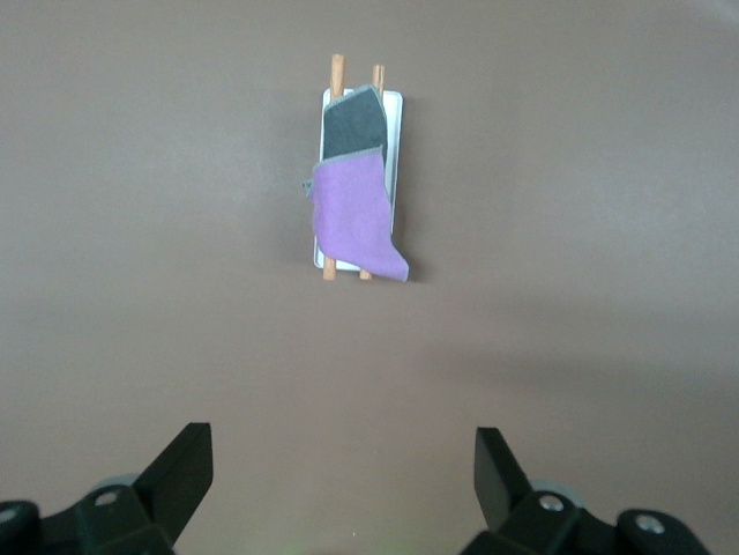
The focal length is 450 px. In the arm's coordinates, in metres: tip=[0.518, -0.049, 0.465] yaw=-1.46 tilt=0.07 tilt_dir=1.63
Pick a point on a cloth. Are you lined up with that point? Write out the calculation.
Cloth: pixel (352, 211)
Where the gripper would land: (388, 298)
Offset right in the picture ≈ -0.034 m
Offset up in the picture ≈ 0.112 m
Picture right, in the arm's axes = (cos(yaw), sin(yaw)) = (cos(-1.46), sin(-1.46)) = (0.111, -0.994)
Picture up, in the arm's axes = (-sin(yaw), cos(yaw)) = (0.994, 0.111)
Move = offset right × picture right + offset up × picture up = -0.034 × (0.111, -0.994) + 0.112 × (0.994, 0.111) = (0.108, 0.046) m
New position = tip + move = (0.518, -0.049) + (0.108, 0.046) = (0.626, -0.003) m
Length of the move = √(0.108² + 0.046²) = 0.117 m
Lined up (within 0.02 m)? 0.117 ≥ 0.02, so no
